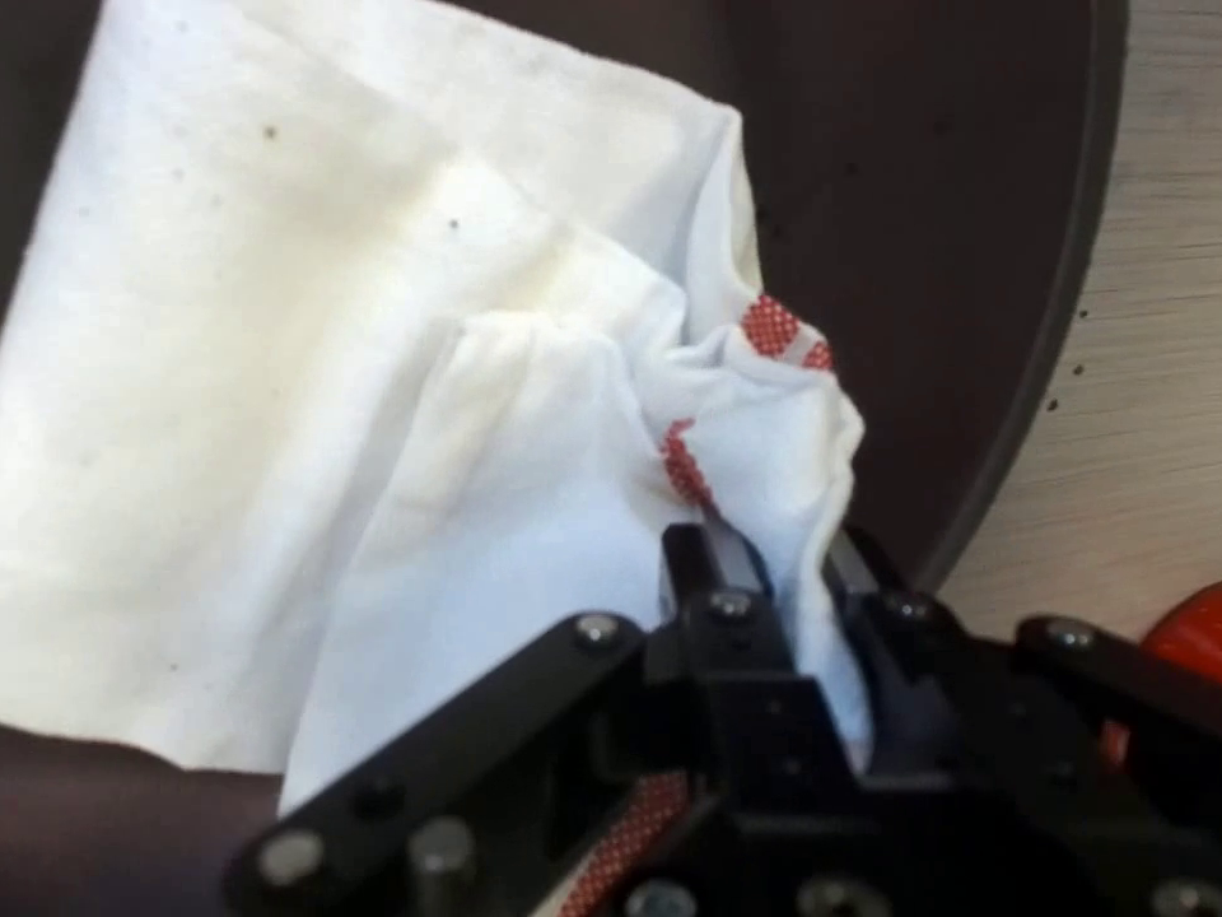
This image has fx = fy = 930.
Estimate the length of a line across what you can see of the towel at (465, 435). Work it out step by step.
True size ≈ 14.8 cm
Edge pixels: (11, 302), (826, 541)
Apparent size = √((826 - 11)² + (541 - 302)²) = 849 px
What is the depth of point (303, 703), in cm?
19.9
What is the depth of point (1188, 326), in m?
0.289
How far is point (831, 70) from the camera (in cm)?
19.4
